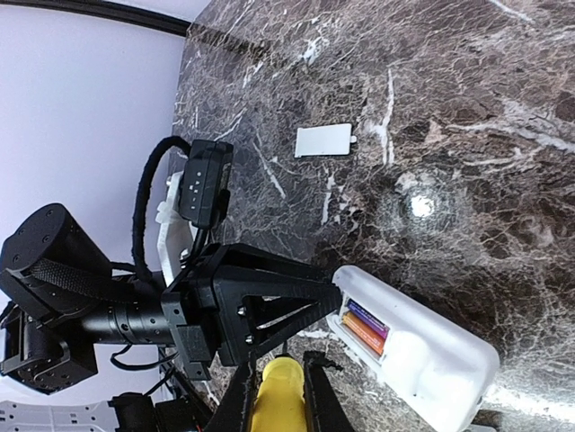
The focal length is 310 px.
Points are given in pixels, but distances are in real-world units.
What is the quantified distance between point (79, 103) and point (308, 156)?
512mm

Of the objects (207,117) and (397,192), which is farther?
(207,117)

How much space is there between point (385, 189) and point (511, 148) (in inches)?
3.45

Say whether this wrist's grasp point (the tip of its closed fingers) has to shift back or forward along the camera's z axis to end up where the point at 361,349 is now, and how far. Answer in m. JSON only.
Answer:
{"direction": "forward", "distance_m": 0.072}

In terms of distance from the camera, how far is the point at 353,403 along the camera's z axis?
20.4 centimetres

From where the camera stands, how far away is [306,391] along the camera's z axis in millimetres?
73

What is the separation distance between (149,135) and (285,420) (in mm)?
624

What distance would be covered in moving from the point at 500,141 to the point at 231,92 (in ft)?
1.073

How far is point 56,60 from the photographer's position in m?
0.454

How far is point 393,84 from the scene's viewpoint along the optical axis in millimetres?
191

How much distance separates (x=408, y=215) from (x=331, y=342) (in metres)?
0.116

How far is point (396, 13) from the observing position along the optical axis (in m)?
0.184

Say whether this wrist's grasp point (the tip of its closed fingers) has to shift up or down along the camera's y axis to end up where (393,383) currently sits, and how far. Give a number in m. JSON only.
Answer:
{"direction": "down", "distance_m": 0.033}

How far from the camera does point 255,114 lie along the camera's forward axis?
0.328m

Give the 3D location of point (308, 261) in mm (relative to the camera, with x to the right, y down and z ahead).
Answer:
(25, 37, 254)

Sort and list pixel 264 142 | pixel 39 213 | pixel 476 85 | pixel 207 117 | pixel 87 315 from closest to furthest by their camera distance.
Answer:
pixel 476 85 → pixel 39 213 → pixel 87 315 → pixel 264 142 → pixel 207 117

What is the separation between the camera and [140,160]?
0.572 metres

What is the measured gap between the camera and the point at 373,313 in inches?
6.38

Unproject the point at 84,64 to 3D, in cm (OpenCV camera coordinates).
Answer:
(-40.0, -31.2, 49.1)

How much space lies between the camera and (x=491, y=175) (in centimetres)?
14.0

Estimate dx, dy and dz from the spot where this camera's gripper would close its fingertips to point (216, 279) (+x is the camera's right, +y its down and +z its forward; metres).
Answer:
(-0.036, -0.016, 0.078)

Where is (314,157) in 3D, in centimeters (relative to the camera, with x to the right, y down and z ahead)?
(3.0, -4.9, 25.3)

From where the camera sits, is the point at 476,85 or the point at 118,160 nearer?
the point at 476,85

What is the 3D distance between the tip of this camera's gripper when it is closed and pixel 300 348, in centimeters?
17.6

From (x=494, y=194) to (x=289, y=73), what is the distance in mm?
222

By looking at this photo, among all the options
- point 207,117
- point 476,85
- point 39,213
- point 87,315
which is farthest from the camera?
point 207,117
